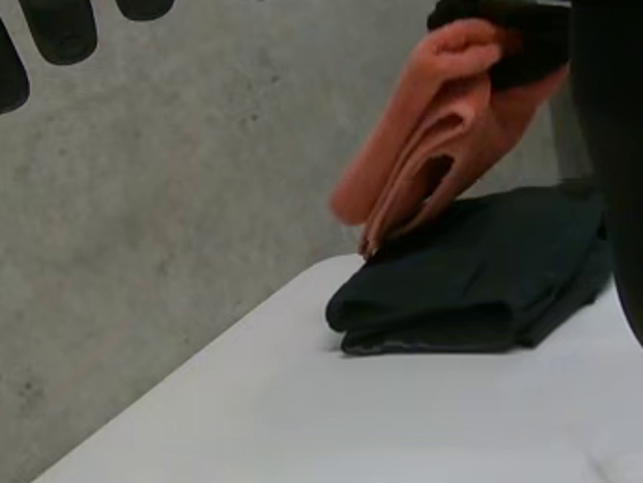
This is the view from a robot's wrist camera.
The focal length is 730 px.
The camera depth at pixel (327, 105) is 42.3 inches.
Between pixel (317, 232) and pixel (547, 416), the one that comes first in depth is pixel (547, 416).
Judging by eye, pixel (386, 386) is 22.0 inches from the camera.
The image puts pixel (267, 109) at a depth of 38.4 inches.
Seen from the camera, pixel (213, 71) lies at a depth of 35.8 inches.
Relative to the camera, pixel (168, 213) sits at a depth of 32.6 inches.
